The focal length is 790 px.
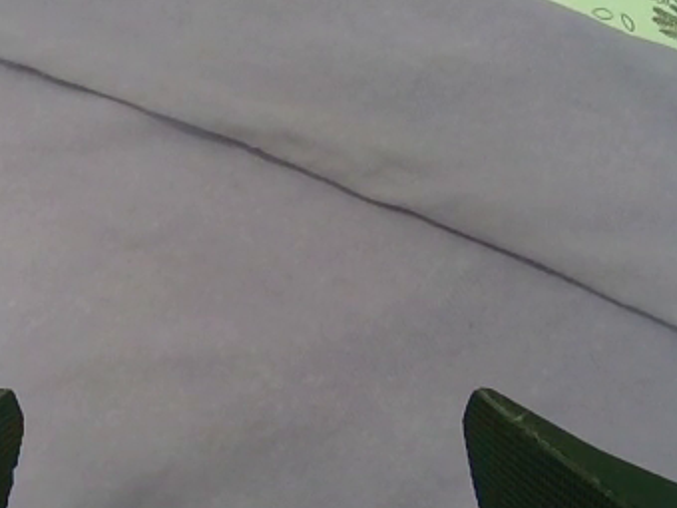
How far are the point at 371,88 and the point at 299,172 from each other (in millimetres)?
37

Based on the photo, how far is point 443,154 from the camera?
0.861ft

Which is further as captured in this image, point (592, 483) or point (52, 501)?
point (52, 501)

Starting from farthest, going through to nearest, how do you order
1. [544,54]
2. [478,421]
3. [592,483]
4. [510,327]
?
[544,54] → [510,327] → [478,421] → [592,483]

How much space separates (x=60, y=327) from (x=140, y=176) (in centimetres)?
5.5

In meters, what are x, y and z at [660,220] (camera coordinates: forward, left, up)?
(0.265, -0.102, 0.010)

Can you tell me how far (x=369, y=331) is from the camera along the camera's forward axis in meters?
0.249

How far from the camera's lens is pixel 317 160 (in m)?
0.258

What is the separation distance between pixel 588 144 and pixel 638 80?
0.029 meters

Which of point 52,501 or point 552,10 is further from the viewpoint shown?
point 552,10

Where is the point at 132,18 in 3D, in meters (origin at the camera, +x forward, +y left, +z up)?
(0.263, 0.070, 0.079)

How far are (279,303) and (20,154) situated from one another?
0.323 feet

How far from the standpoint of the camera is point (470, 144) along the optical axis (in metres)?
0.264

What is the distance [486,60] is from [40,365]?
0.579 ft

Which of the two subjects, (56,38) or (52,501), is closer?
(52,501)

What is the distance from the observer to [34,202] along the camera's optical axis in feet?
0.810

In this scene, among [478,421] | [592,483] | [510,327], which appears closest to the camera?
[592,483]

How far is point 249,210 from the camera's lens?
0.253m

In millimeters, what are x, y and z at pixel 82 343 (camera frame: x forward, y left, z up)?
(239, 81, -28)

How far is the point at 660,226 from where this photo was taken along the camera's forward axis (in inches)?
10.42

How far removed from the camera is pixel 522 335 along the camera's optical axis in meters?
0.253

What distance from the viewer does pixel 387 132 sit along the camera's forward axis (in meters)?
0.262

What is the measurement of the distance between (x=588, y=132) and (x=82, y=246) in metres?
0.169
